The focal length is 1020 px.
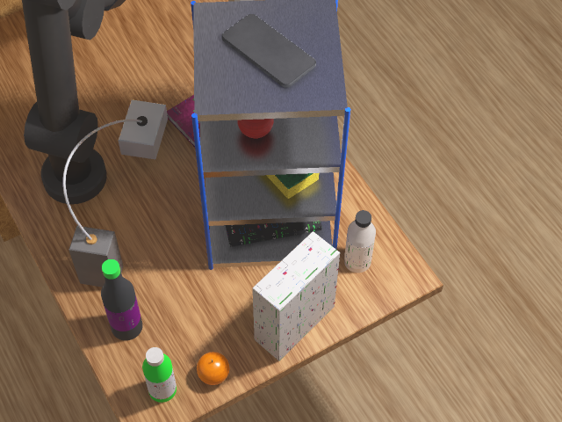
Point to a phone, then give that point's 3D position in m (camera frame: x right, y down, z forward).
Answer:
(269,50), at (-0.019, -0.262, 1.671)

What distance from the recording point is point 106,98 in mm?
2247

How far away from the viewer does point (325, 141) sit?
177.7 cm

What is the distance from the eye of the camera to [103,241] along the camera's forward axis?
6.222 ft

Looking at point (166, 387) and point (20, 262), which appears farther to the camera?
point (20, 262)

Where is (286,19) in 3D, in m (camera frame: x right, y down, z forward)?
(0.010, -0.321, 1.718)

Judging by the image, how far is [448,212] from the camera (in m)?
3.101

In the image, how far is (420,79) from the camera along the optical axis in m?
3.379

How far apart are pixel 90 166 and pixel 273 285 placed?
0.552m

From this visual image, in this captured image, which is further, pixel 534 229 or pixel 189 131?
pixel 534 229

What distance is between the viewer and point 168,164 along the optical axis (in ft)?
7.066

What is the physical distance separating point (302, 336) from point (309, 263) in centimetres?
20.4

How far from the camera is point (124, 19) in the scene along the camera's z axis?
2373mm

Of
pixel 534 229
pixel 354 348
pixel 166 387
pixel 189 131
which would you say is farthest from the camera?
pixel 534 229

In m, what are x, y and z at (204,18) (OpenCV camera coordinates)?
(-0.129, -0.322, 1.718)

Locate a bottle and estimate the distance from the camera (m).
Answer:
(360, 243), 1.920 m

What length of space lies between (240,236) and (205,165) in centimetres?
30.9

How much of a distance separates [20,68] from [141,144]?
388 mm

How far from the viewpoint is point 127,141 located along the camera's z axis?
212.2 centimetres
